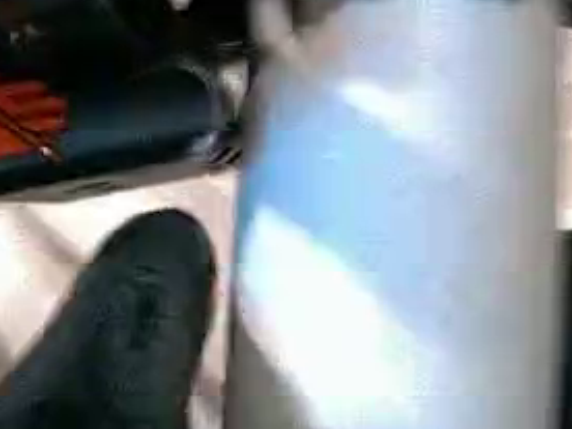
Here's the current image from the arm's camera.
Query: Estimate the real-world distance between the spot at (x=164, y=340) and the shaft at pixel (x=390, y=322).
Result: 2.3 cm
Query: From the camera, how far is the spot at (x=170, y=251)?
Result: 9.4 cm
Query: Depth reading at the shaft at pixel (x=390, y=322)?
Result: 8.5 cm
Query: The spot at (x=170, y=251) from the spot at (x=125, y=347), distance?
Result: 1.6 cm
Query: Could you estimate how far the spot at (x=164, y=340) is from the camera?
Result: 8.3 cm
Query: Looking at this photo, what's the depth of the spot at (x=293, y=374)?
Result: 8.8 cm
